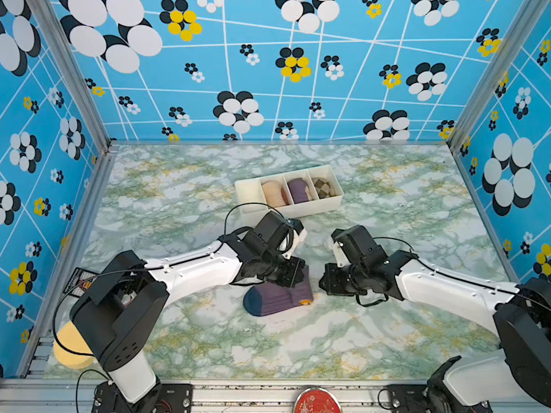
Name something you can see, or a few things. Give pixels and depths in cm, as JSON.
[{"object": "brown patterned rolled sock", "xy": [322, 186], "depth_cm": 104.8}, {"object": "purple rolled sock", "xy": [297, 186], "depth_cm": 105.0}]
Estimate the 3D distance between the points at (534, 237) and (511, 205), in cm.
11.1
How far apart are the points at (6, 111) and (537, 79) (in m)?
1.24
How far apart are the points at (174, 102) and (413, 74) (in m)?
0.72
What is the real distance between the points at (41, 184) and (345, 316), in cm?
81.3
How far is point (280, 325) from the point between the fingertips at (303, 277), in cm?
12.3
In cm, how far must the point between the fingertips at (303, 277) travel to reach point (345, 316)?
14.0
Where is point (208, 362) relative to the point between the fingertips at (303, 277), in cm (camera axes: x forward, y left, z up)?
-4.9, 21.5, -17.4
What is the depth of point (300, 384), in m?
0.79
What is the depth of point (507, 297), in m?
0.48
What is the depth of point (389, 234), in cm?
100.4
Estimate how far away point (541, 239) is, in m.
0.90
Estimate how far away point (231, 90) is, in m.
1.12
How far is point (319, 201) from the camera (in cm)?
100.3
